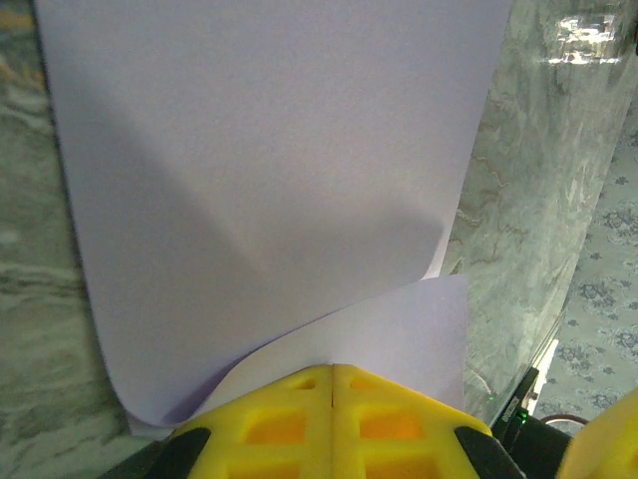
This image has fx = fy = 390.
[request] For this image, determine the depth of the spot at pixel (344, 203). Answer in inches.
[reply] About 3.2 inches
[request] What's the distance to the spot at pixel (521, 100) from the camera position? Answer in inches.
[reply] About 5.9 inches
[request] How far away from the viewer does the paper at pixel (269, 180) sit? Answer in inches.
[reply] About 2.5 inches
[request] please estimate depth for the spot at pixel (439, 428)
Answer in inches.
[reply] About 2.4 inches
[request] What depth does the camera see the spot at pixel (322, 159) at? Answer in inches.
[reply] About 2.8 inches
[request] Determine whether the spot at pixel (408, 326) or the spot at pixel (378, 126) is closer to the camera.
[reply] The spot at pixel (378, 126)
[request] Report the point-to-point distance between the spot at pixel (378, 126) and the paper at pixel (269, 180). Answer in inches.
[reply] About 1.2 inches
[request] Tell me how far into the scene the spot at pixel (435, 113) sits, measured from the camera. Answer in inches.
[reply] About 3.9 inches
